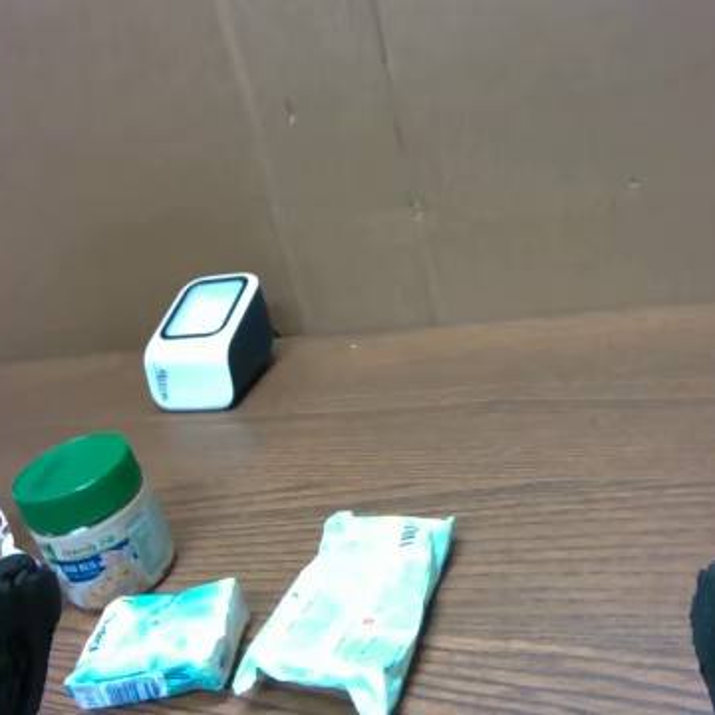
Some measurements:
Swinging the camera to the right, is the green-lidded jar at x=82, y=493 lost from view earlier or later than the middle of the current shot?
Answer: Earlier
Which side of the white barcode scanner at x=209, y=348 do I nudge, left or right, so it ends up closer to the middle of the image?
Answer: Left
Working up from the photo's lower edge, would the green-lidded jar at x=82, y=493 be met sooner than the small teal packet at x=161, y=646?
Answer: No
